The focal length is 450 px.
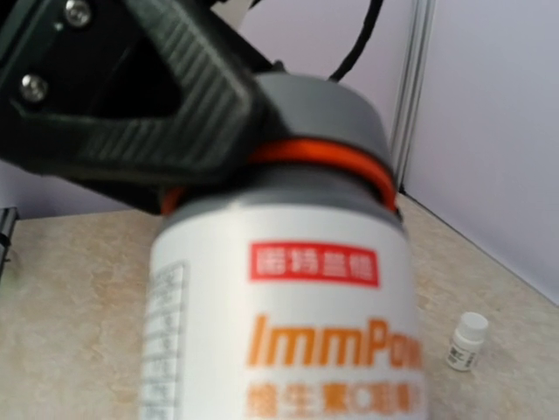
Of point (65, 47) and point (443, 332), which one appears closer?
point (65, 47)

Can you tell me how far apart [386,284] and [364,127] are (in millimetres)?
31

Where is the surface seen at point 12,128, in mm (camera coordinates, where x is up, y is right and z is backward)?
(19, -60, -92)

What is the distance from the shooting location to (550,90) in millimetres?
584

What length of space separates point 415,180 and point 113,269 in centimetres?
62.7

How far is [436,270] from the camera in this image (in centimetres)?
62.4

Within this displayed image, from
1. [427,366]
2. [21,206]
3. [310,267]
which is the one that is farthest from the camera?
[21,206]

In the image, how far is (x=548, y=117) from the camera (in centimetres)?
59.3

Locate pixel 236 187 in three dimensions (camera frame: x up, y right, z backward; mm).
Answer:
(3, -6, -69)

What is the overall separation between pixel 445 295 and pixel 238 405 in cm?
57.5

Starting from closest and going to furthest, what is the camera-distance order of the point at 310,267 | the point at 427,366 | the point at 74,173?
the point at 310,267, the point at 74,173, the point at 427,366

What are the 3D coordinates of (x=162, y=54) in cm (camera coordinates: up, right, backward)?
(2.8, -2.0, -7.7)

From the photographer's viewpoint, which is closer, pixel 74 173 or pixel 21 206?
pixel 74 173

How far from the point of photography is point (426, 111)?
0.850 meters

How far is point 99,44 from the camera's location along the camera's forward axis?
9.8 centimetres

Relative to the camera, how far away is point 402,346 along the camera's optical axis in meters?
0.064

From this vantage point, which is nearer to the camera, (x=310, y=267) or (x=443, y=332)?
(x=310, y=267)

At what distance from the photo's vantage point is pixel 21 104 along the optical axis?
0.307 ft

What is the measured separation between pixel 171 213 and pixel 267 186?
0.065ft

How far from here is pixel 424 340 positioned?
0.485 metres

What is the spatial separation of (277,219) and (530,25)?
28.47 inches

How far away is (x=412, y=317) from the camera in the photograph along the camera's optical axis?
0.070 metres
